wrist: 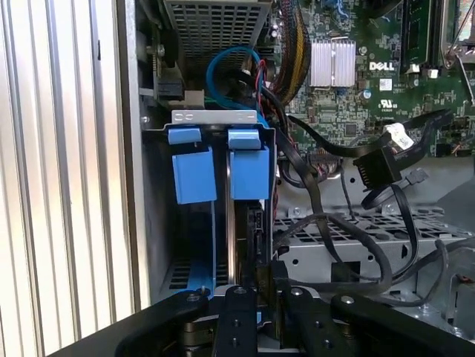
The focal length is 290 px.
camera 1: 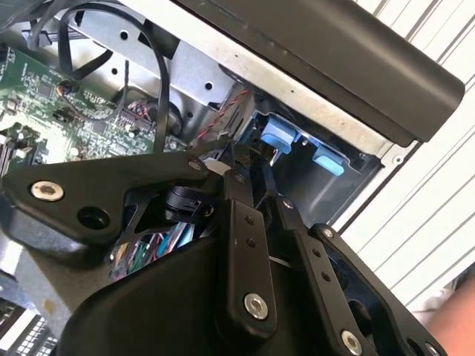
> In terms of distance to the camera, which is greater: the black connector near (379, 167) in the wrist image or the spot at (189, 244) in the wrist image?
the spot at (189, 244) in the wrist image
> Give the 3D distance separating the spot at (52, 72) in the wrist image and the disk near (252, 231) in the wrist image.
11 in
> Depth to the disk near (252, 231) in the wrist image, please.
7 in
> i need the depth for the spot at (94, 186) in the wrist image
12 in
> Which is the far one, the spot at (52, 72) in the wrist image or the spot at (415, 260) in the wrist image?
the spot at (52, 72) in the wrist image
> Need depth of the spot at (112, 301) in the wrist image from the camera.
13 in
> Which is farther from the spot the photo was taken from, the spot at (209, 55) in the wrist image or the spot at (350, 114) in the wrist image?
the spot at (350, 114) in the wrist image
